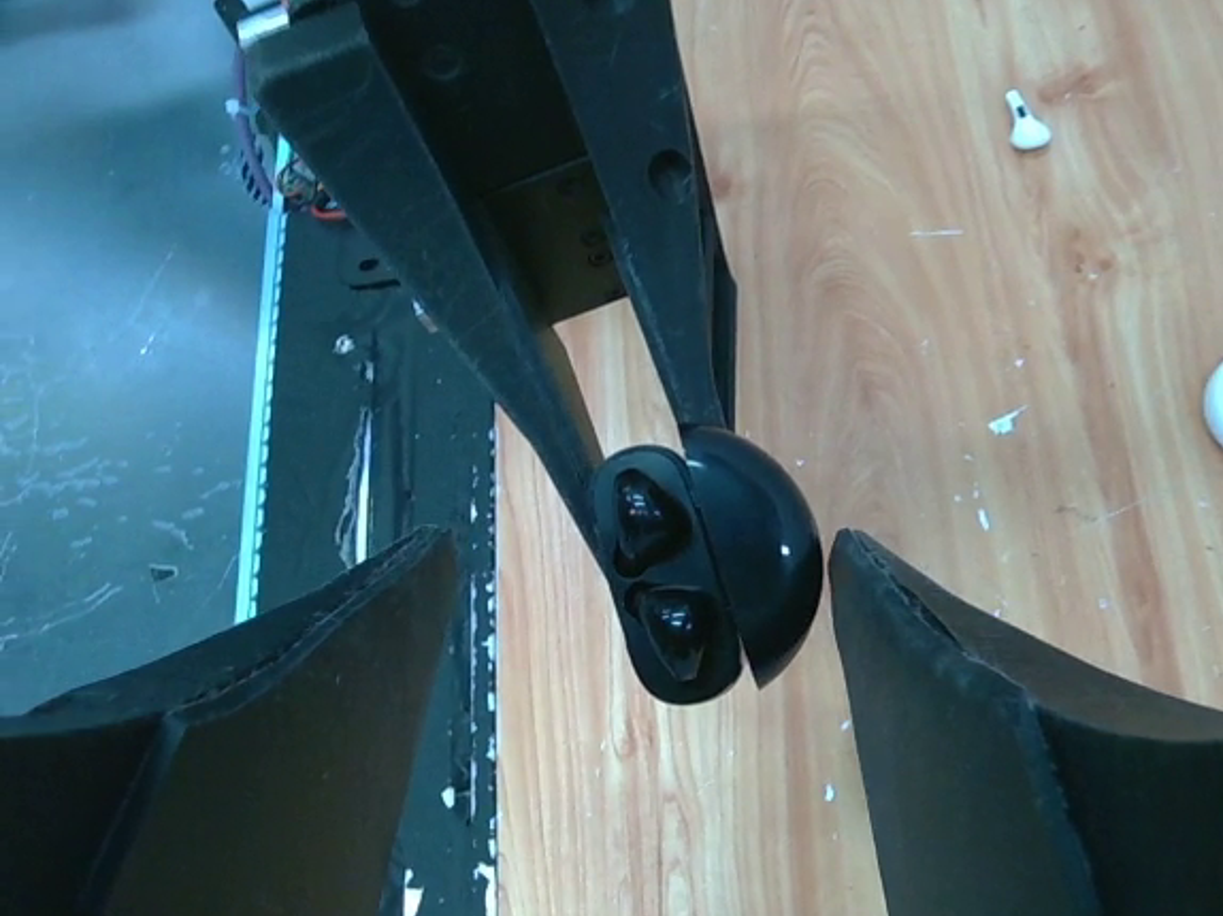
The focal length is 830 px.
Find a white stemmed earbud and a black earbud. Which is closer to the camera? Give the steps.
White stemmed earbud: pixel (1030, 137), depth ≈ 37.4 cm
Black earbud: pixel (708, 537), depth ≈ 14.0 cm
Compare the depths: 14.0 < 37.4
Answer: black earbud
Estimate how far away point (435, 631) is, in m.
0.139
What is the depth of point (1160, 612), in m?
0.317
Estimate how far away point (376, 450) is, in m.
0.396
